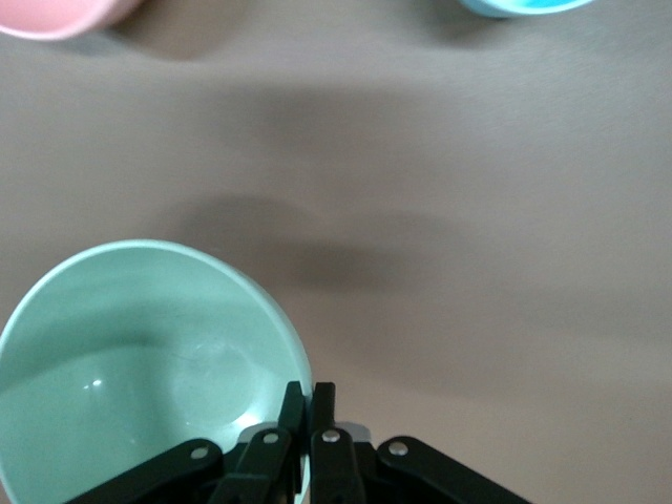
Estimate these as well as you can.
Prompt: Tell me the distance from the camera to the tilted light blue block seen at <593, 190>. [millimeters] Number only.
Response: no tilted light blue block in this image

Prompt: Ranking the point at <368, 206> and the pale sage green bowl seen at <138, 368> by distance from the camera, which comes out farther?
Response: point at <368, 206>

